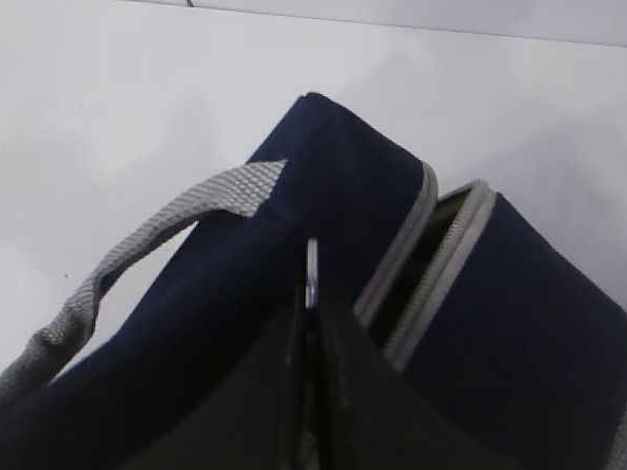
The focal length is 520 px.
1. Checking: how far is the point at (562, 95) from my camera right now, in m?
Around 0.385 m.
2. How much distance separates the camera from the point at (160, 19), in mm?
Around 540 mm.
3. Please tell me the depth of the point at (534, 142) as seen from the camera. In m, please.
Around 0.376 m.
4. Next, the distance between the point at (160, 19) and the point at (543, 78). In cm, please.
Around 38.1 cm.
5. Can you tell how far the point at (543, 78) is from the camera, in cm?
Around 39.5 cm.
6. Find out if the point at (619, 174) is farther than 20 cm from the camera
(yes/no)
Yes.
